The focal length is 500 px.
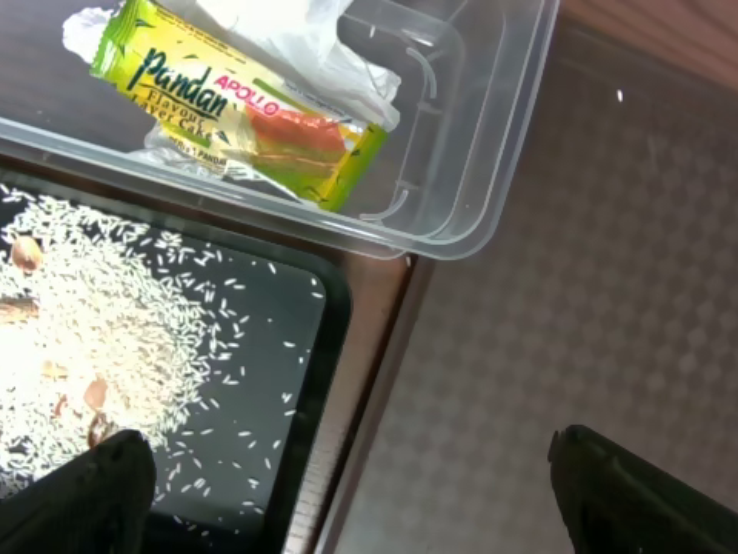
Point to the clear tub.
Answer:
[475, 146]

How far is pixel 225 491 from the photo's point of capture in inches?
11.17

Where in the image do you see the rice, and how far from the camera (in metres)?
(69, 339), 0.266 metres

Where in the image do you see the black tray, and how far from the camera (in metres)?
(295, 327), 0.287 metres

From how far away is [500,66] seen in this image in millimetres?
217

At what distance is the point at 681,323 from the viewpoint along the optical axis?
0.327 meters

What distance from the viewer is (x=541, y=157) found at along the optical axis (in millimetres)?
307

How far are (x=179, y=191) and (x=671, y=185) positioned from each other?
0.300m

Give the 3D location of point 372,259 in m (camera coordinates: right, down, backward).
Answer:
(0.002, -0.010, -0.292)

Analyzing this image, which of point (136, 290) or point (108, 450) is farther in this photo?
point (136, 290)

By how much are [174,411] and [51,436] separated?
0.067 meters

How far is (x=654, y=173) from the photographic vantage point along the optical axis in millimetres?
319

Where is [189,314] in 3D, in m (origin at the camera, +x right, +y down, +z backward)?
(-0.101, 0.021, -0.276)

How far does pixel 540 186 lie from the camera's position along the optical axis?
308mm

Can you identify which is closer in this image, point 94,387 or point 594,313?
point 94,387

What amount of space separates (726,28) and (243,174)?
0.317m

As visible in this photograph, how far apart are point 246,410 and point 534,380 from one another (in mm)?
175

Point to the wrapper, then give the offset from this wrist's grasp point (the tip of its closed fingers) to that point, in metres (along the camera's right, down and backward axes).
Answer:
(239, 108), offset (-0.059, -0.117, -0.149)

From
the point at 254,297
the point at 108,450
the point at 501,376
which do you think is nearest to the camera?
the point at 108,450

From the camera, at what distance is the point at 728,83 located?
32.5 cm

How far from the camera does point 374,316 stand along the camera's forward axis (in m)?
0.294
